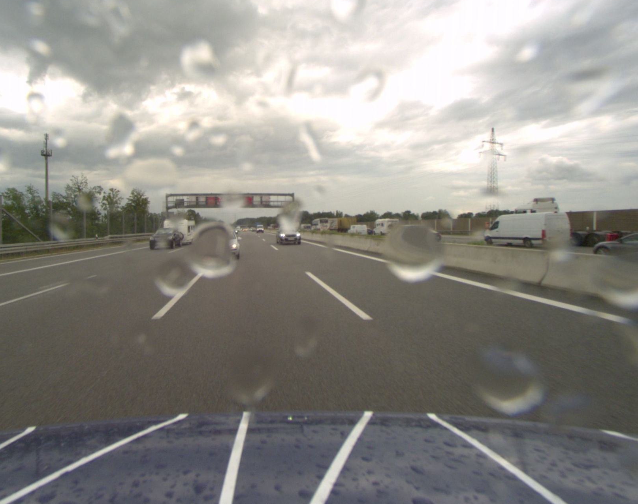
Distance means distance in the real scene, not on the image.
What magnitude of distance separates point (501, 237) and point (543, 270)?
83.3 ft

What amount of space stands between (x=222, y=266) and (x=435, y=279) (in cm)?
789

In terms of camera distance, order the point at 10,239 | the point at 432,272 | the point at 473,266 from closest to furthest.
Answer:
the point at 473,266
the point at 432,272
the point at 10,239

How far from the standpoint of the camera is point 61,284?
9.99 metres

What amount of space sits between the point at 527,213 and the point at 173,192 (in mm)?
58049

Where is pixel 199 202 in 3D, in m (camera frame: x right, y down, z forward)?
(-24.36, -10.02, 68.43)

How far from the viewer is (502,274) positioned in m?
10.8

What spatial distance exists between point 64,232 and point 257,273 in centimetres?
5056

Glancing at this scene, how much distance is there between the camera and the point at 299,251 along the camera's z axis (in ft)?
73.7

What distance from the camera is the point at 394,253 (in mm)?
17814

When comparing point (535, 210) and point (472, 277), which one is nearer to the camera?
point (472, 277)

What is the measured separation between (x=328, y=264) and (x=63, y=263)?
13557 millimetres

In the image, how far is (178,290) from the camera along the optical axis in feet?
30.1

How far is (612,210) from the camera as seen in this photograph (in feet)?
134

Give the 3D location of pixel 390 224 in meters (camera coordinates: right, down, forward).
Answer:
(11.29, -4.86, 65.83)

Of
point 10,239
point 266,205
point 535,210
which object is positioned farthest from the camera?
point 266,205

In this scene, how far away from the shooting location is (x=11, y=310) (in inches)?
261

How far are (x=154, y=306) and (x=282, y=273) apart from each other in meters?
5.68

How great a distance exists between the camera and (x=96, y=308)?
699 cm

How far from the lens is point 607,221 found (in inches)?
1625

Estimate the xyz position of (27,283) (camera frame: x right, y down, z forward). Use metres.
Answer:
(-9.76, 1.08, 10.39)

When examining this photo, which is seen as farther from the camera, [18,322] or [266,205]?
[266,205]
